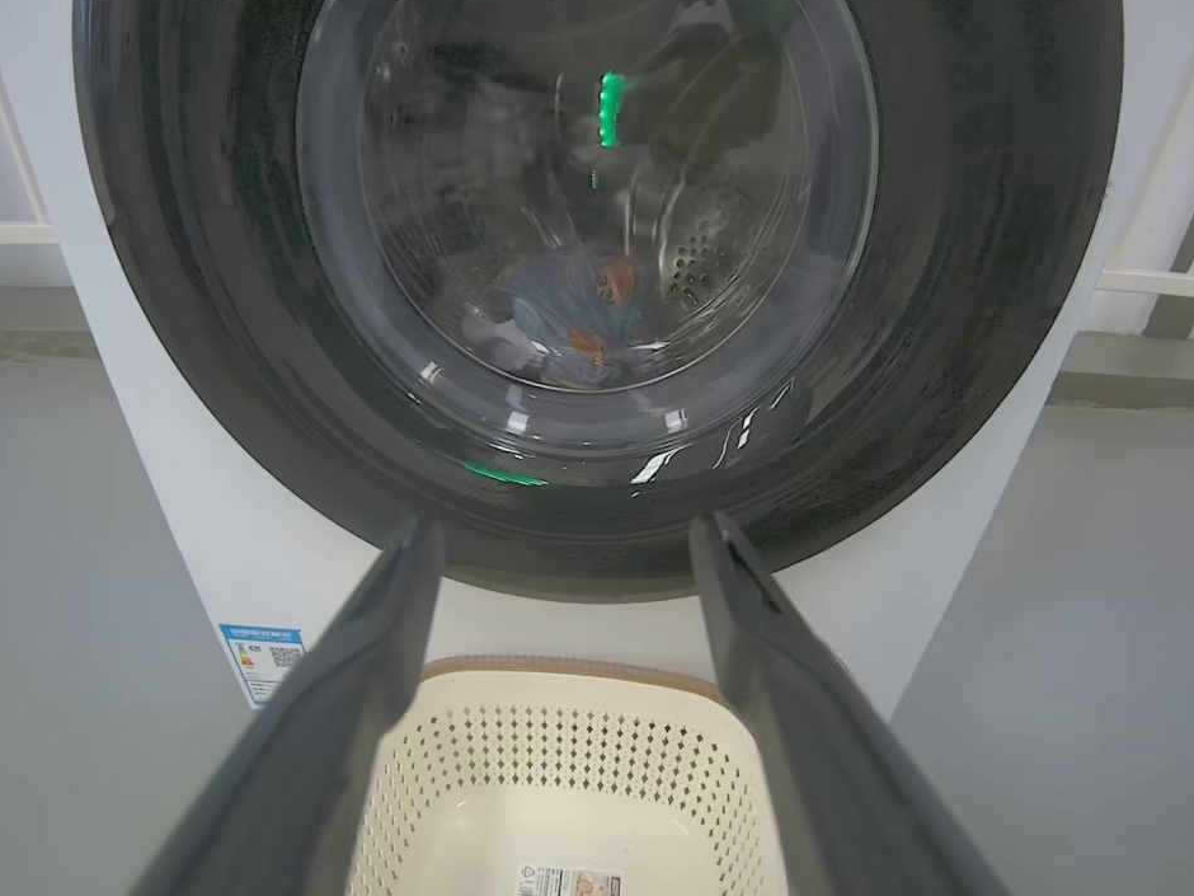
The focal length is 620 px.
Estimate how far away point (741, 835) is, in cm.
40.6
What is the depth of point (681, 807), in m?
0.475
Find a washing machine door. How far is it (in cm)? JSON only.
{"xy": [193, 298], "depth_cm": 30.0}
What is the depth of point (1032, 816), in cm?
46.7
